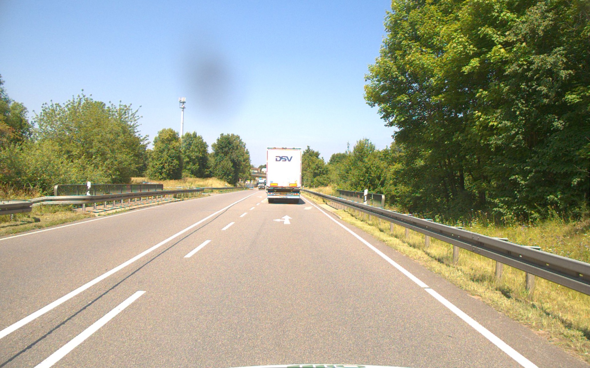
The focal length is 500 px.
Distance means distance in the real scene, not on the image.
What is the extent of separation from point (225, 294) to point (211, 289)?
1.12ft

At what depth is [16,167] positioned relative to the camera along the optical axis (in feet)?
73.7

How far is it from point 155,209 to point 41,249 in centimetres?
1500

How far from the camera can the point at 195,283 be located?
7375mm

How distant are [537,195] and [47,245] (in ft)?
44.0

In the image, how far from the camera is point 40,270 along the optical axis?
8300 millimetres

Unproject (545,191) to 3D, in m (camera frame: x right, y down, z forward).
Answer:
(7.23, 0.30, 14.58)

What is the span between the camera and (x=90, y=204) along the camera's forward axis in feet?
82.9

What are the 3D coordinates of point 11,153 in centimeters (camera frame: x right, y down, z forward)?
(-1293, -117, 2227)

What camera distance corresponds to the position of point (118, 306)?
5973mm

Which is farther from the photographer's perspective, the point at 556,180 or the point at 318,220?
the point at 318,220

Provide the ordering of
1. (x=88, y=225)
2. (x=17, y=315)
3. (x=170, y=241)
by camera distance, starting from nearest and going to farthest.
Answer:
(x=17, y=315)
(x=170, y=241)
(x=88, y=225)

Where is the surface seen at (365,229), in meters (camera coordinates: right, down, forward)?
(2.14, 1.52, 16.31)

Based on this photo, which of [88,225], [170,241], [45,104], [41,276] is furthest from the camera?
[45,104]

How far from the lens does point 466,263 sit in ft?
31.6

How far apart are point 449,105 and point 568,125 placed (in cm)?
678

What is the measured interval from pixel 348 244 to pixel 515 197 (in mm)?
6934

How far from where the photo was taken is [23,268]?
839cm

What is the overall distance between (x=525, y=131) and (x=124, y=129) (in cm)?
3617

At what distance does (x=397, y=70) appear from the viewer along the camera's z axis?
23.7 meters

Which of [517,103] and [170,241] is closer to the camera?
[170,241]

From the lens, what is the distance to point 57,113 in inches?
1731

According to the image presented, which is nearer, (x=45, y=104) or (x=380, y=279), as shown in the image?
(x=380, y=279)
